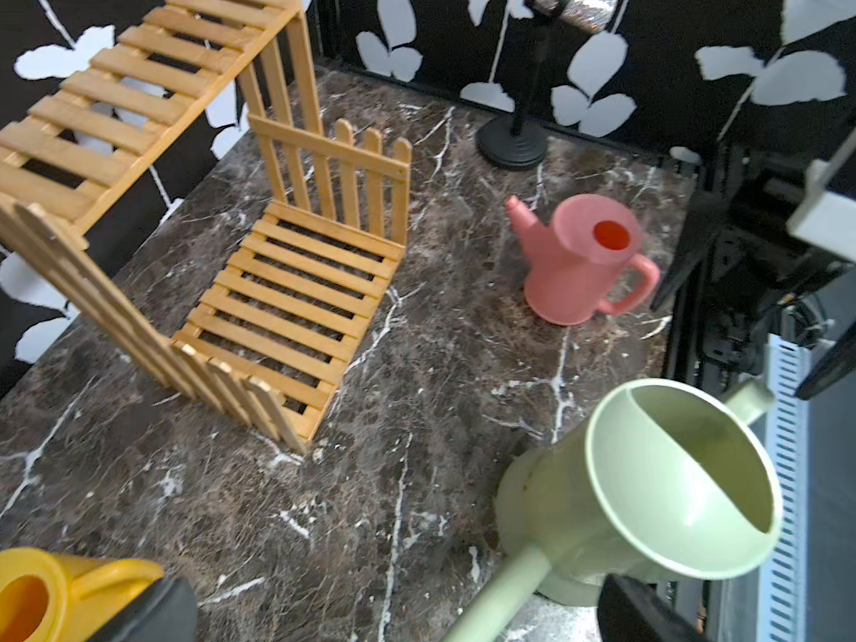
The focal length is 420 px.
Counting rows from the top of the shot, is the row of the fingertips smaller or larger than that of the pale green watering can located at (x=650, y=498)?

Larger.

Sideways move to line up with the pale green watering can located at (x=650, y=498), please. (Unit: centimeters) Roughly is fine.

Right: 15 cm.

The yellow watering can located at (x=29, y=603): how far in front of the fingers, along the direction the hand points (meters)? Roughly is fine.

0.15 m.

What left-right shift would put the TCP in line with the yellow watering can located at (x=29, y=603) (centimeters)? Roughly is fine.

Left: 28 cm.

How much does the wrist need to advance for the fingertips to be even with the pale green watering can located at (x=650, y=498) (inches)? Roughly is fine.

5 in.

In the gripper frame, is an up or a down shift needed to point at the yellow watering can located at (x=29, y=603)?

Down.

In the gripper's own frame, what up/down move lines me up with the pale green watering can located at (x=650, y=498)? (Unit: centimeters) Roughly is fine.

Down: 9 cm.

